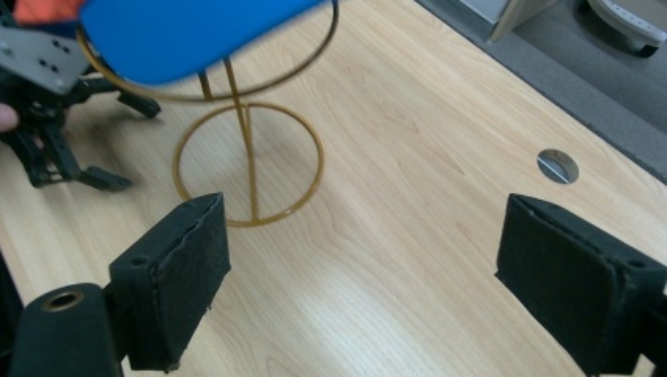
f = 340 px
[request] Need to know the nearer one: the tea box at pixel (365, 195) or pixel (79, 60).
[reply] Not in this picture.
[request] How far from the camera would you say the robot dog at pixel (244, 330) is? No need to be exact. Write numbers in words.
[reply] Robot dog not visible.
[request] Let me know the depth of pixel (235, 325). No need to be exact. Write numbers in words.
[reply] Twenty-nine centimetres.
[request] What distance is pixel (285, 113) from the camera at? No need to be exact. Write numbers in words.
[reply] Forty centimetres.
